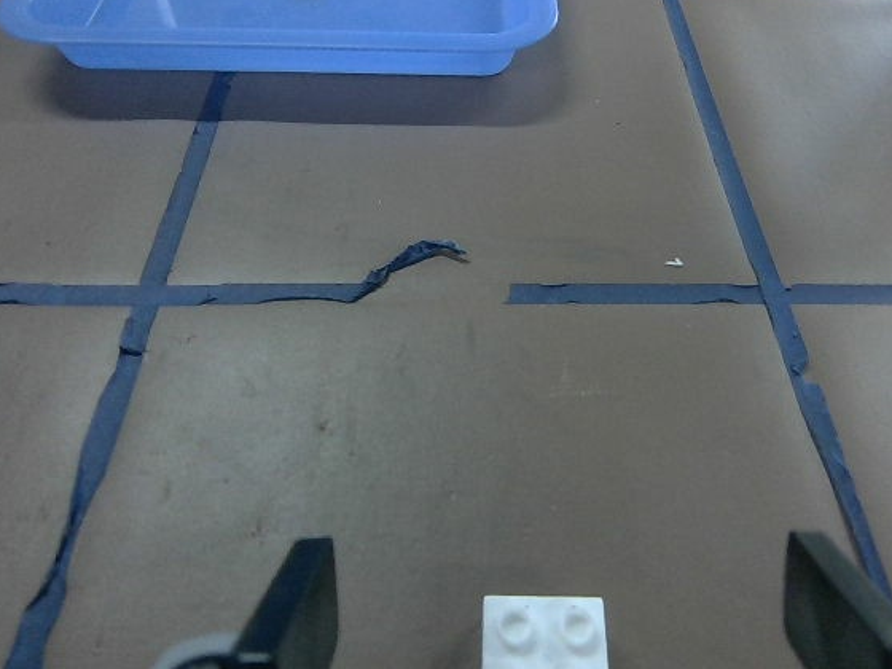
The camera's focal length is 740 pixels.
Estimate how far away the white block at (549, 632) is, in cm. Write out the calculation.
Physical size ≈ 3.1 cm
Endpoints: (483, 632), (604, 632)
Apparent size = 604 − 483 = 121 px
Distance = focal length × physical size / apparent size = 740 × 3.1 / 121 = 19.0 cm
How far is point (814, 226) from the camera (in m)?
0.316
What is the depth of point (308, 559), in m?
0.135
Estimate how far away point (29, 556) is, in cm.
21.5
